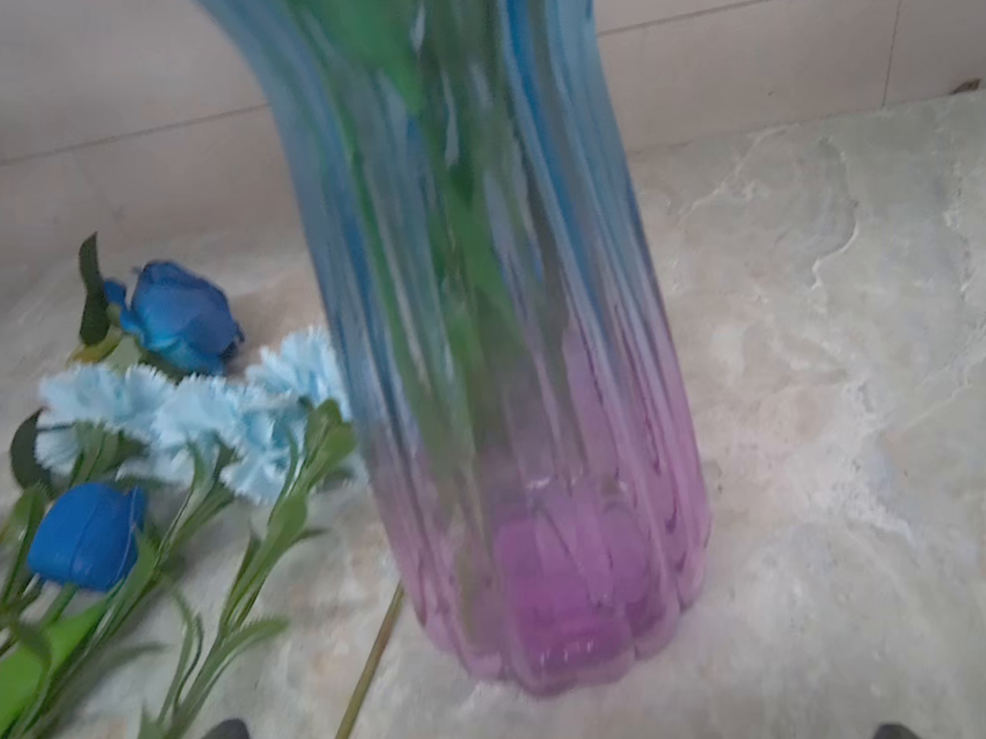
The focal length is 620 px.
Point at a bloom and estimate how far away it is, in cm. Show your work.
Position in the image: (175, 315)
Opposite edges: (149, 351), (196, 275)
Span in the image = sqrt((196 - 149)^2 + (351 - 275)^2) = 89 px
Actual span ≈ 4.6 cm
Distance from the camera = focal length * actual span / span in the image = 620 * 4.6 / 89 = 32.0 cm
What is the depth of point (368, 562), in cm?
25.3
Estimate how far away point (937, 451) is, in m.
0.24
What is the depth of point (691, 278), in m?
0.35
